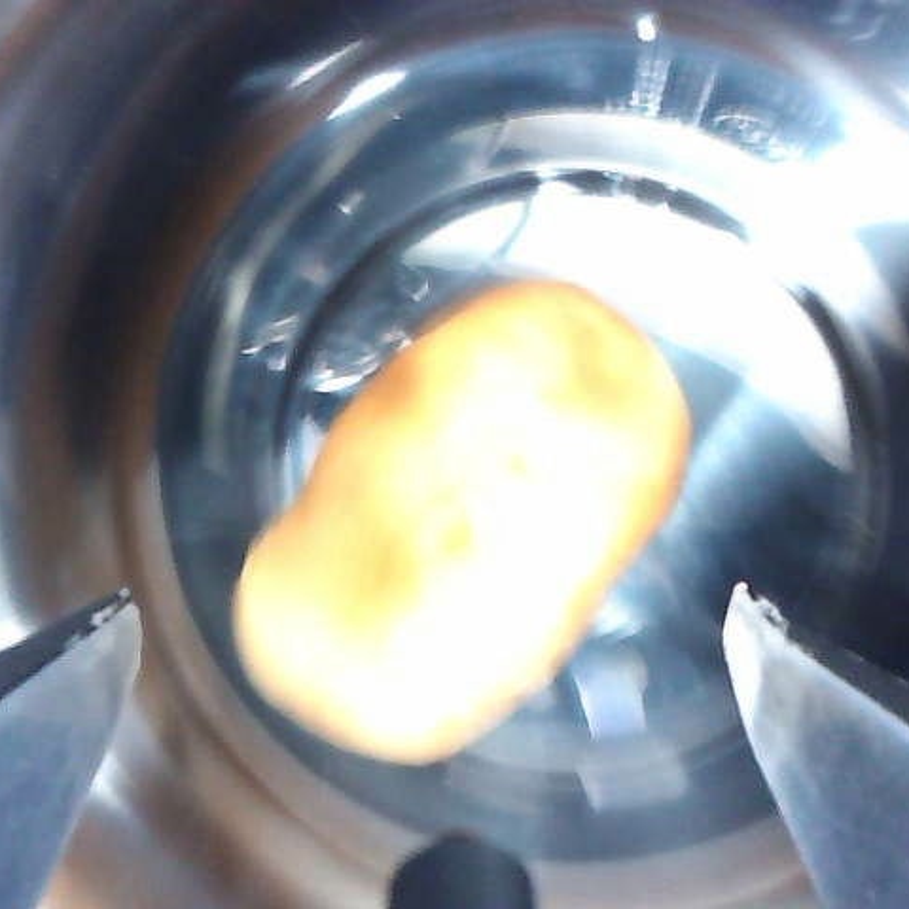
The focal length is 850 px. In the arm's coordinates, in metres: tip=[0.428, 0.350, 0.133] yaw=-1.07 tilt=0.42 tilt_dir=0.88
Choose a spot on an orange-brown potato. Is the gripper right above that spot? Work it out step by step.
Orange-brown potato: pixel (464, 514)
Going straight down, the gripper lands at: (460, 651)
Error right in the image ≈ 0.000 m
Error up in the image ≈ 0.021 m
Image right, in the arm's axes = (cos(yaw), sin(yaw)) = (cos(-1.07), sin(-1.07)) = (0.480, -0.877)
Image up, in the arm's axes = (-sin(yaw), cos(yaw)) = (0.877, 0.480)
Move = error right * image right + error up * image up = 0.000 * (0.480, -0.877) + 0.021 * (0.877, 0.480) = (0.018, 0.010) m
Target = tip + move = (0.428, 0.350) + (0.018, 0.010) = (0.446, 0.360) m
Length of the move = sqrt(0.018^2 + 0.010^2) = 0.021 m
Lined up (within 0.02 m)? 0.021 >= 0.02, so no
